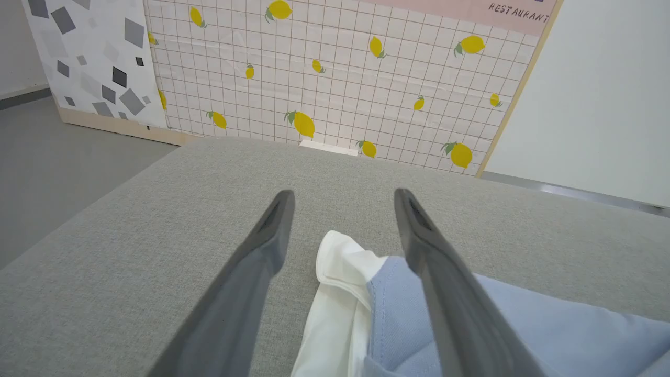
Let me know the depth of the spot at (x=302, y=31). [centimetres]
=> About 80.1 centimetres
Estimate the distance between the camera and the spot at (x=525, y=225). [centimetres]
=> About 33.3 centimetres
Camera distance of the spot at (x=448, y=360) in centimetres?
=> About 5.7 centimetres
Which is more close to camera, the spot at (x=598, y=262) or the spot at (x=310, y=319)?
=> The spot at (x=310, y=319)
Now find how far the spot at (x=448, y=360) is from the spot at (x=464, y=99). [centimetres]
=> About 93.2 centimetres
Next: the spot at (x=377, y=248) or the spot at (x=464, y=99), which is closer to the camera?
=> The spot at (x=377, y=248)
